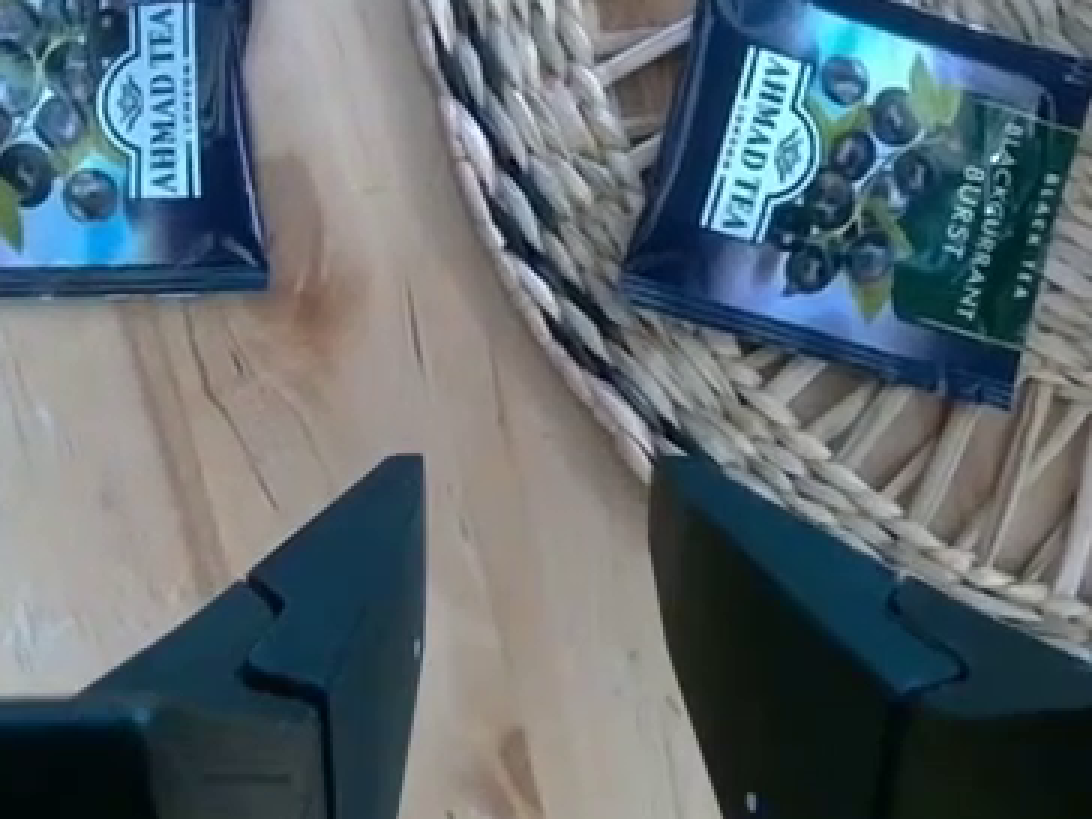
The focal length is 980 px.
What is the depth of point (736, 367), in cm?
17.5
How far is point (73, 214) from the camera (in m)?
0.161
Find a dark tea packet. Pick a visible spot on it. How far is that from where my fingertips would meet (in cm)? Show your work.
Where the fingertips would meet: at (558, 493), depth: about 10.9 cm
Dark tea packet: at (841, 238), depth: about 17.0 cm
Forward = object depth - fingertip depth = 17.0 - 10.9 = 6.1 cm
Right of the fingertips: about 5.5 cm
Down from the fingertips: about -3.4 cm
Straight-line distance = sqrt(forward^2 + right^2 + down^2) = sqrt(6.1^2 + 5.5^2 + (-3.4)^2) = 8.9 cm
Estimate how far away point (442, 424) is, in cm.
17.2
